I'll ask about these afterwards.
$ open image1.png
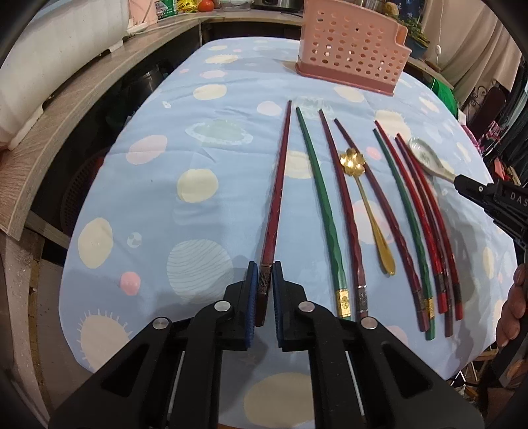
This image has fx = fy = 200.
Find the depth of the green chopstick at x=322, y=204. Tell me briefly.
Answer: Estimated at 15.9cm.
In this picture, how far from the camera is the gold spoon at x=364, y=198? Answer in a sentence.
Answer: The gold spoon at x=364, y=198 sits about 16.6cm away.
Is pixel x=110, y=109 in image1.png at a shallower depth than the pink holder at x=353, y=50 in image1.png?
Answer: no
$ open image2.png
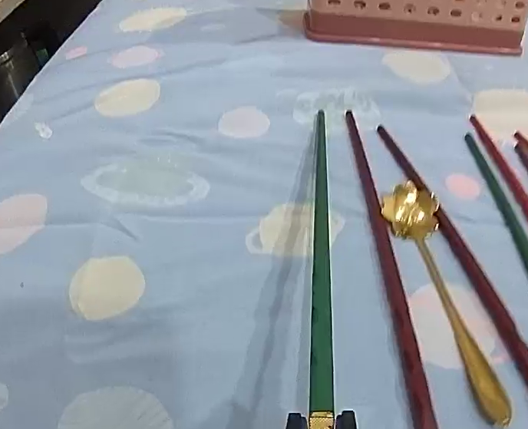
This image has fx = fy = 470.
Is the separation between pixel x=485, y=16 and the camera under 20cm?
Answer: no
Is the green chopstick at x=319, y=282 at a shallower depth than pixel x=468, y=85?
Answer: yes
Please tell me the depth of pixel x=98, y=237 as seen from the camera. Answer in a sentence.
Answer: The camera is 22.1cm from pixel x=98, y=237.
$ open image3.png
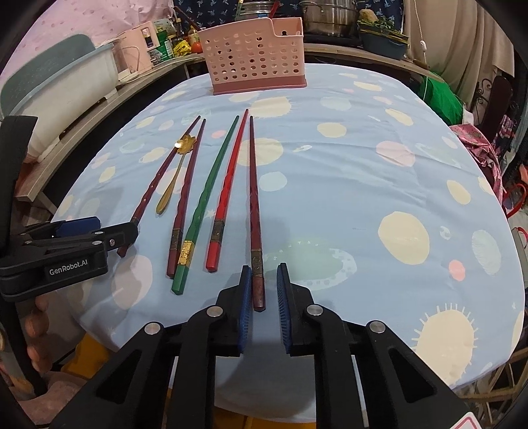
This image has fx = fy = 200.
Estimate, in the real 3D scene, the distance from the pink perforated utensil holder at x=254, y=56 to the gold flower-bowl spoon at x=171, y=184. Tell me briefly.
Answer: Approximately 27.6cm.
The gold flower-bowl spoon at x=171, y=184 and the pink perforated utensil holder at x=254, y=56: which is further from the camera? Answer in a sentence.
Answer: The farther one is the pink perforated utensil holder.
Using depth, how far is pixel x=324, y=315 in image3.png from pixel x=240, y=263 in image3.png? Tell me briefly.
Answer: Estimated: 7.6cm.
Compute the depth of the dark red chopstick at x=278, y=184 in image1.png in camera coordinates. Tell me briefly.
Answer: Looks like 16.4cm.
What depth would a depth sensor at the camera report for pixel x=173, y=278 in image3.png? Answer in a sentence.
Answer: Pixel x=173, y=278 in image3.png sits about 13.5cm away.
